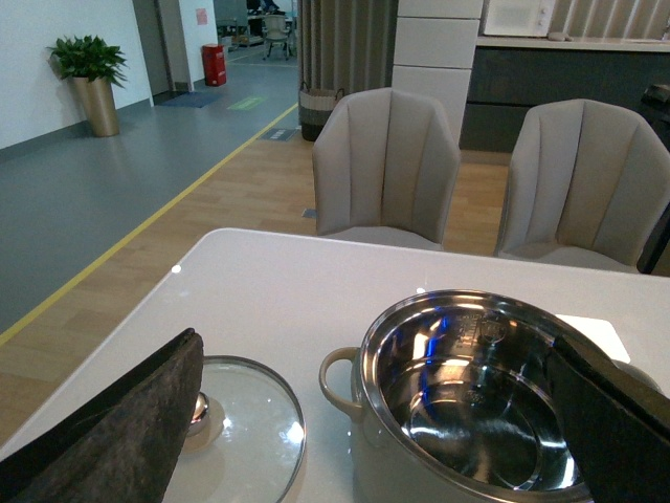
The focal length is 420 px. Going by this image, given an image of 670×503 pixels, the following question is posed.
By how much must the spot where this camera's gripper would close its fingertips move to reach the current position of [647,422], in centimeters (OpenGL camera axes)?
(4.5, -0.7, 3.1)

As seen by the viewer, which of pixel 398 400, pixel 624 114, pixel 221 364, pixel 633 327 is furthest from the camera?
pixel 624 114

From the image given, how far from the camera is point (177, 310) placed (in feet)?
2.21

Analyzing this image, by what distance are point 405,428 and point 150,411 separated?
40.6 cm

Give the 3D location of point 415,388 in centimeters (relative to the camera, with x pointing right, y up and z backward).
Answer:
(8.9, -14.3, -45.9)

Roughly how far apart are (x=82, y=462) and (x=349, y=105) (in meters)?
1.40

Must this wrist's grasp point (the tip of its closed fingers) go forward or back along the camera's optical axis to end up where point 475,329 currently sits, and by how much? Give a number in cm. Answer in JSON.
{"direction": "forward", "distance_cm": 35.0}

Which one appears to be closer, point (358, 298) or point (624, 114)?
point (358, 298)

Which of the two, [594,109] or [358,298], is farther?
[594,109]

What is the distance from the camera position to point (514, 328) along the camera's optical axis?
0.44 meters

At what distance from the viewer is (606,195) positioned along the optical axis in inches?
52.08

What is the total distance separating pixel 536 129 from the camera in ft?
4.15

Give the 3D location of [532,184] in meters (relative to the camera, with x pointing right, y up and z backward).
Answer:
(0.619, 0.227, -1.301)

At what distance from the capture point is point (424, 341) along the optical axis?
452 millimetres

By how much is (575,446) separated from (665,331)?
0.72 metres

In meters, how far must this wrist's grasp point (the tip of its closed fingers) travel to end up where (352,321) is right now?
0.56

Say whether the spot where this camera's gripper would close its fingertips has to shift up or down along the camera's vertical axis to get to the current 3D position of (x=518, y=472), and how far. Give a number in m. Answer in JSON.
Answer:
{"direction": "down", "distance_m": 0.184}

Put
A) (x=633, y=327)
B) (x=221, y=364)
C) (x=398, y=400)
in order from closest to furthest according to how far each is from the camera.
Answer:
(x=398, y=400) < (x=221, y=364) < (x=633, y=327)

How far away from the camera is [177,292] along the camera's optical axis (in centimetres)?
71.4

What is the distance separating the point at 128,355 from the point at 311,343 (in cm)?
25.8

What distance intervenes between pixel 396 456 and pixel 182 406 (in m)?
0.27

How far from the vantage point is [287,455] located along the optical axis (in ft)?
1.47

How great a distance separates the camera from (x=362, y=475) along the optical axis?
38.7 cm

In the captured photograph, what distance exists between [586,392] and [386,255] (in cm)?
74.1

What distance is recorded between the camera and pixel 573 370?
88 millimetres

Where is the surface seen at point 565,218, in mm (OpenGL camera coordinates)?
(781, 132, -1401)

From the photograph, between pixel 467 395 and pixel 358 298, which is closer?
pixel 467 395
